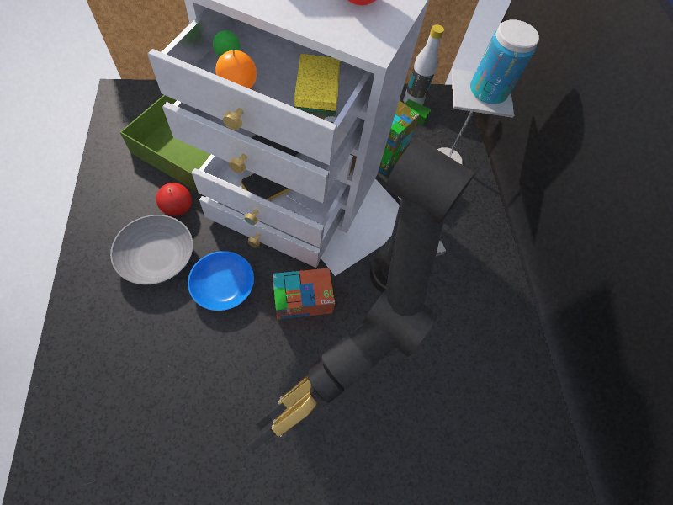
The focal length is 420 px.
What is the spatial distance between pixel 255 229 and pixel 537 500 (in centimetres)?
76.8

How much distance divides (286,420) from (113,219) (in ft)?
2.20

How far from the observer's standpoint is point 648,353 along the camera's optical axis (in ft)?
2.29

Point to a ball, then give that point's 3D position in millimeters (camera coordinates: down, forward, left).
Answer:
(225, 42), at (-328, 651, 173)

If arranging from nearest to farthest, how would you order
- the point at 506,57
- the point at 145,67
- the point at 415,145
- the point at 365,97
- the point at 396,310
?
the point at 415,145 < the point at 396,310 < the point at 365,97 < the point at 506,57 < the point at 145,67

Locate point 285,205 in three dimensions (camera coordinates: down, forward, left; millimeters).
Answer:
(-100, 892, 109)

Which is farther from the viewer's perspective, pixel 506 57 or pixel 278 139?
pixel 506 57

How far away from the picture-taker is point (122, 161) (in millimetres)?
1034

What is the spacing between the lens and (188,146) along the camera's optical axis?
1.07 m

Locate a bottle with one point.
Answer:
(424,68)

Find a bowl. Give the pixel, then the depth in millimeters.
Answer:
[220, 280], 914 millimeters

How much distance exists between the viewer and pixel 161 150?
1.06 metres

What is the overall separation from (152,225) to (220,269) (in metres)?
0.19

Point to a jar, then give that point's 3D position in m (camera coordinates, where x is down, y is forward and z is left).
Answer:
(504,61), at (-0.372, 0.810, -0.326)

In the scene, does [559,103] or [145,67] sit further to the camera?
[145,67]

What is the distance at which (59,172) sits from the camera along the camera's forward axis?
2060 millimetres

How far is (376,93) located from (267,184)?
1.176 feet

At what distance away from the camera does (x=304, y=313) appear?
881 mm

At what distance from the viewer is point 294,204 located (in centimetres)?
89.6

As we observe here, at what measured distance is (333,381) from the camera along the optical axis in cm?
57.9

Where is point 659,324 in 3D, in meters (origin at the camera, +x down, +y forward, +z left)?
(0.116, 0.674, -0.522)
